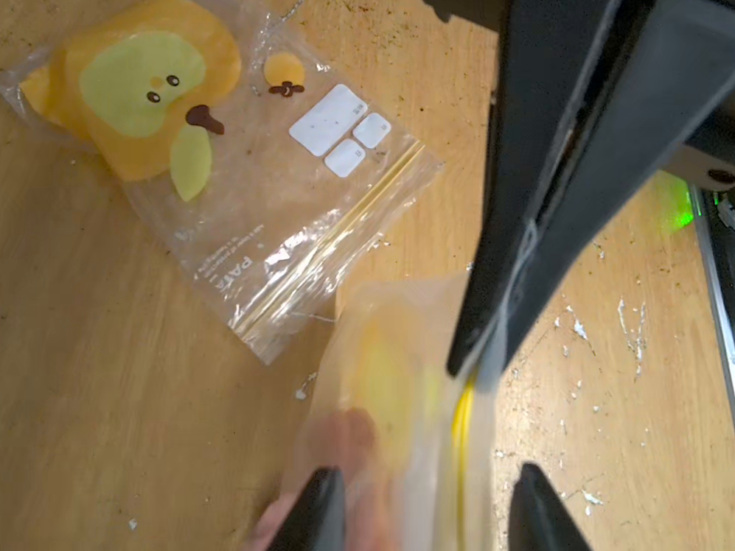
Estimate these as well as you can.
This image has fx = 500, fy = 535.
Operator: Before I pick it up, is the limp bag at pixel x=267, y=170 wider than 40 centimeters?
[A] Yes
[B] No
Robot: B
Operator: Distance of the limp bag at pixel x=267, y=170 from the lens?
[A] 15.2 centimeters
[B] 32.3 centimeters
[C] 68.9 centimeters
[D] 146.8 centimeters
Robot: B
